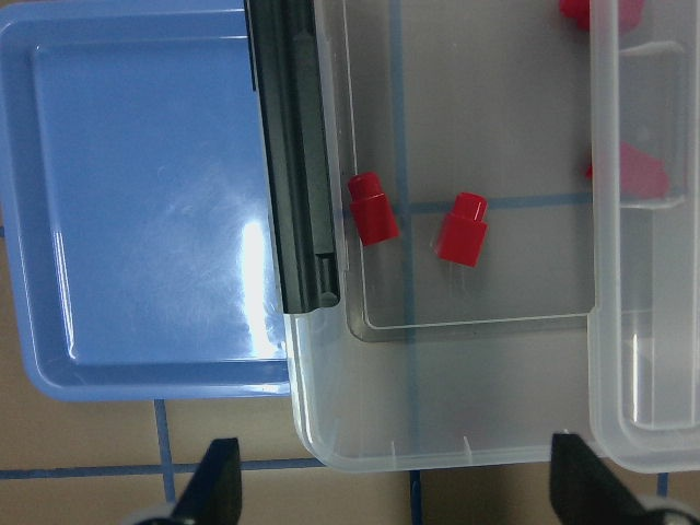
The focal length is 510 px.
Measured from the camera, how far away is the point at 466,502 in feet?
1.674

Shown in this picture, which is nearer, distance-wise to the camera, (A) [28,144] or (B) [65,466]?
(A) [28,144]

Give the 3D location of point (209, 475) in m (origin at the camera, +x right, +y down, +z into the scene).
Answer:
(-0.035, 0.051, 0.121)

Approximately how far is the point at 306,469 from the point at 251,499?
65mm

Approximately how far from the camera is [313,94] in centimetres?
27.2

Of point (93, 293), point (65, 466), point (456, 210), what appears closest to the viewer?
point (456, 210)

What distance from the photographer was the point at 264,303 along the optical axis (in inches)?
18.59

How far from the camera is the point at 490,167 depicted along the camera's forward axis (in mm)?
449

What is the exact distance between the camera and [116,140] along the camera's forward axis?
0.446 metres

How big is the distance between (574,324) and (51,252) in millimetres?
485

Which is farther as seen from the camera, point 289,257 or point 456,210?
point 456,210

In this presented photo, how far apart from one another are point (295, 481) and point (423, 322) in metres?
0.206

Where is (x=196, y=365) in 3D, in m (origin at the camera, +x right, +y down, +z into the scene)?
(-0.153, 0.098, 0.479)

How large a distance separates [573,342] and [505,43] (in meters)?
0.277

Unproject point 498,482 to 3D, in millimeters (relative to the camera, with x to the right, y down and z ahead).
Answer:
(138, 220, 506)

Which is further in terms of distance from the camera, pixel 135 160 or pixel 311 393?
pixel 135 160

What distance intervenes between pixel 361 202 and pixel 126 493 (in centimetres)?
38.0

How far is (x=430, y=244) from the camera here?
18.20 inches

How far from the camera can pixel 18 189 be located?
1.425ft

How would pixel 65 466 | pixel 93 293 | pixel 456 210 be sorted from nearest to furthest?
pixel 456 210 < pixel 93 293 < pixel 65 466

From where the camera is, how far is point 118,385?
1.508 feet

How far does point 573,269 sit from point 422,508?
278mm

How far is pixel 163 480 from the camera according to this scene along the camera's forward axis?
20.12 inches
